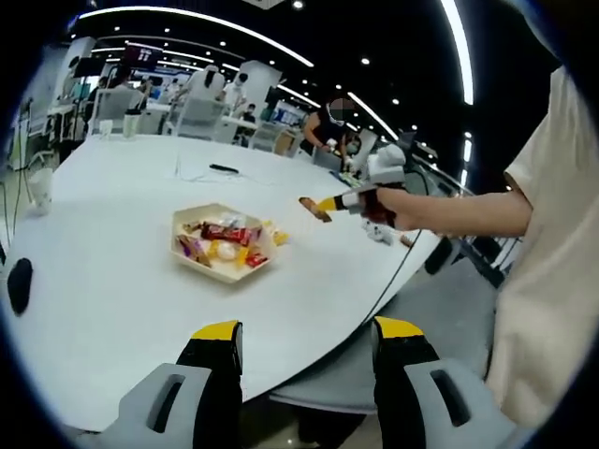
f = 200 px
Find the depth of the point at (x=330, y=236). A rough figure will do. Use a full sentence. The depth of the point at (x=330, y=236) is 60 centimetres.
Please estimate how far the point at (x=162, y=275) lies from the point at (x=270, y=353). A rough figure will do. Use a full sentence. The point at (x=270, y=353) lies at a distance from the point at (x=162, y=275) of about 20 centimetres.
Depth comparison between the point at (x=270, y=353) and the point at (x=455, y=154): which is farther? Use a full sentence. Comparing the point at (x=270, y=353) with the point at (x=455, y=154), the object at greater depth is the point at (x=455, y=154).
